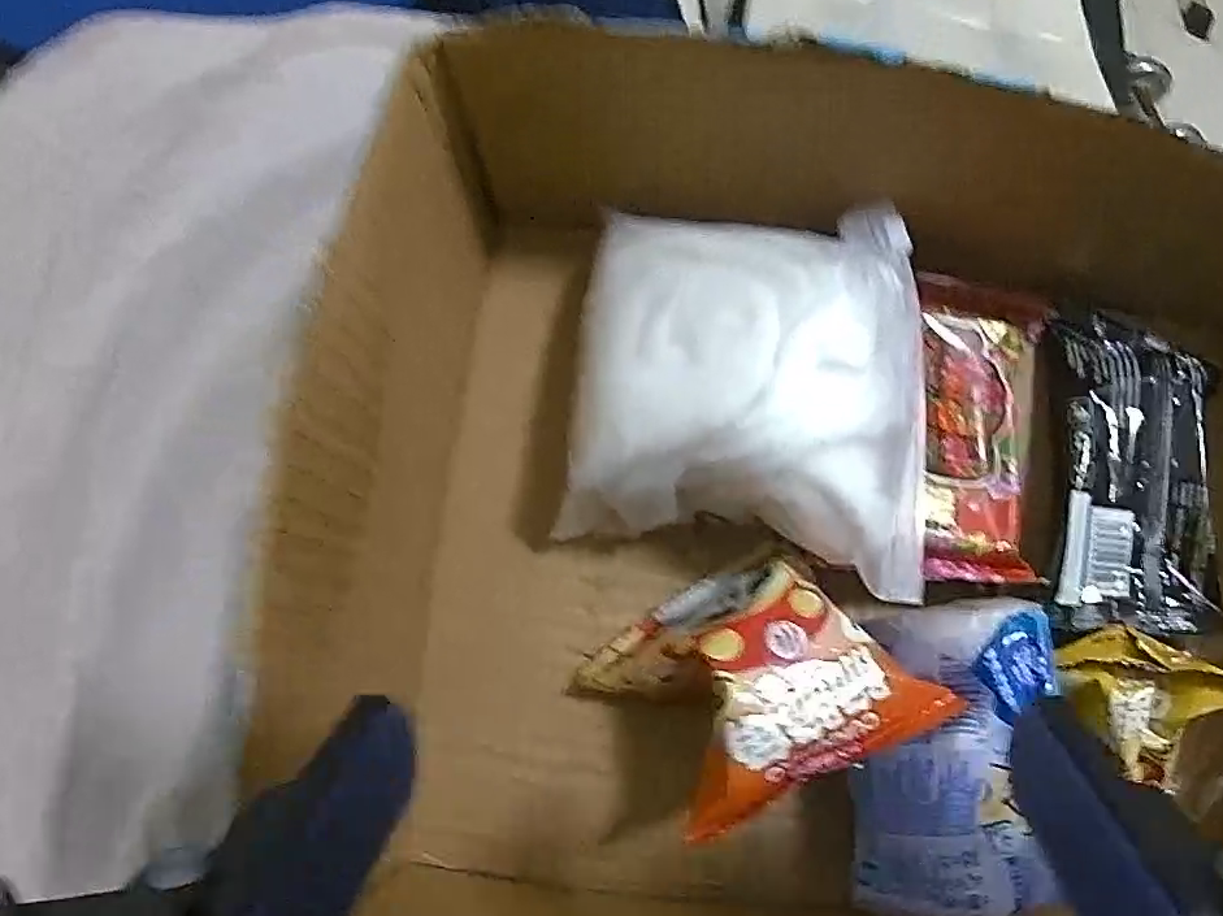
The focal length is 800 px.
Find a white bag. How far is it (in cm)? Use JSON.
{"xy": [728, 372], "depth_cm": 21.7}
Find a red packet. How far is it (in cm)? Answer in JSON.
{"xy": [974, 439], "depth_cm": 25.8}
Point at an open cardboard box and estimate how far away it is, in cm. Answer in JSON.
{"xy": [390, 503], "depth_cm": 22.3}
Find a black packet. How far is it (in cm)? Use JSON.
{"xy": [1136, 464], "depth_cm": 26.1}
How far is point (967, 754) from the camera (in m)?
0.205
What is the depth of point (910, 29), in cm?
73.0
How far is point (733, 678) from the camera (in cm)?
20.3
